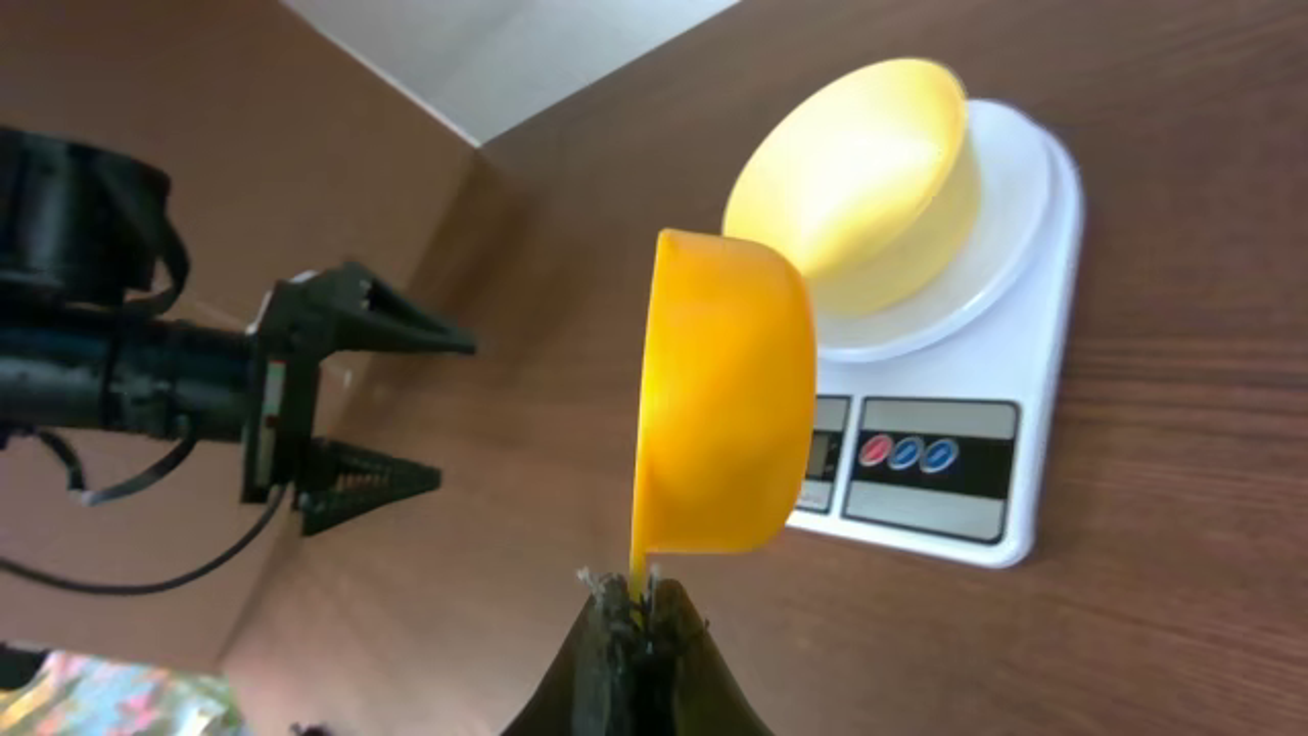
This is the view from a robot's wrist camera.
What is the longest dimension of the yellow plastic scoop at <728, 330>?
~54 millimeters

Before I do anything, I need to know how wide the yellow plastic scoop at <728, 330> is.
~29 millimeters

